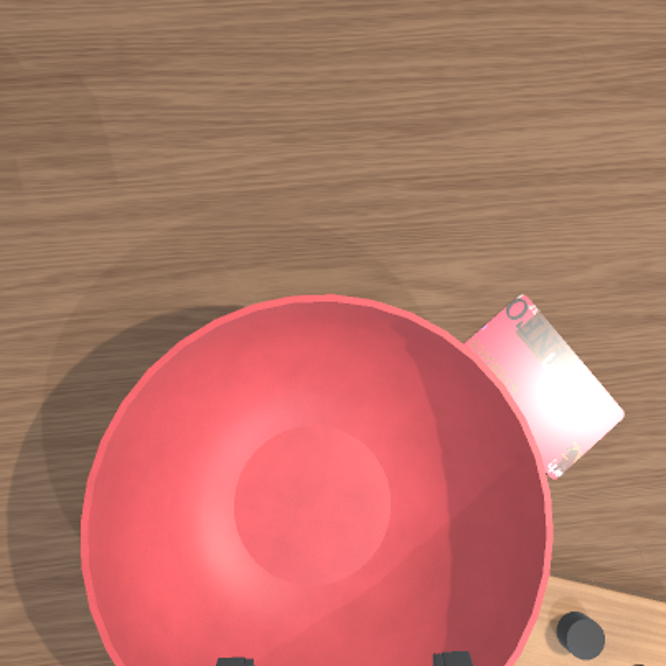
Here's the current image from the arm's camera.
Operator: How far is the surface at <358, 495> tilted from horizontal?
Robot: 0 deg.
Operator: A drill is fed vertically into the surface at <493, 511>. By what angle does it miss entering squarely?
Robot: 56 deg.
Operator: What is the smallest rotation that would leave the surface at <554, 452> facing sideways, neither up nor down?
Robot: 90 deg.
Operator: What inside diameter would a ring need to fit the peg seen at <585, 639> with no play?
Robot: 2 cm.
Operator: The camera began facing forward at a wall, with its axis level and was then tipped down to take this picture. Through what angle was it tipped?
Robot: 83 deg.
